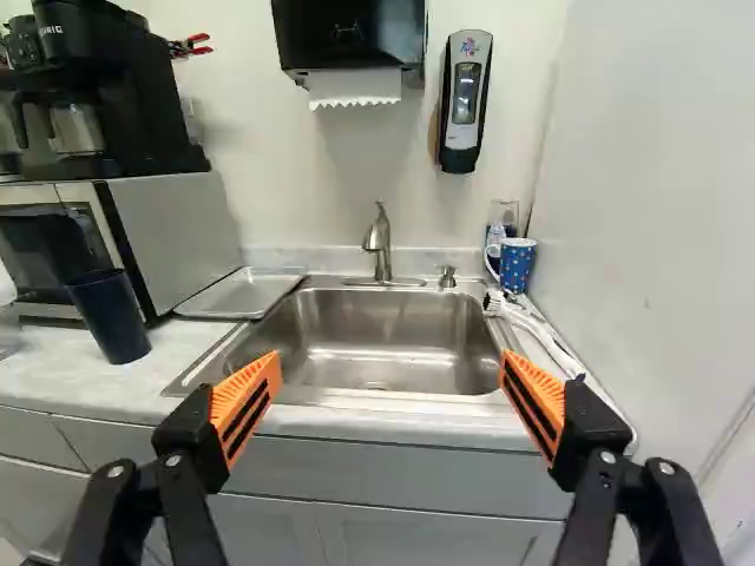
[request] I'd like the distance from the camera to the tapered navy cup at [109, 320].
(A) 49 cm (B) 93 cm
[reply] (A)
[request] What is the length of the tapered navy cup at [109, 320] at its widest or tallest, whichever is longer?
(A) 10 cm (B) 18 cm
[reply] (B)
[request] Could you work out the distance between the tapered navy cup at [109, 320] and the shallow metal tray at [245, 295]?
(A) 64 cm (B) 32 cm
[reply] (B)
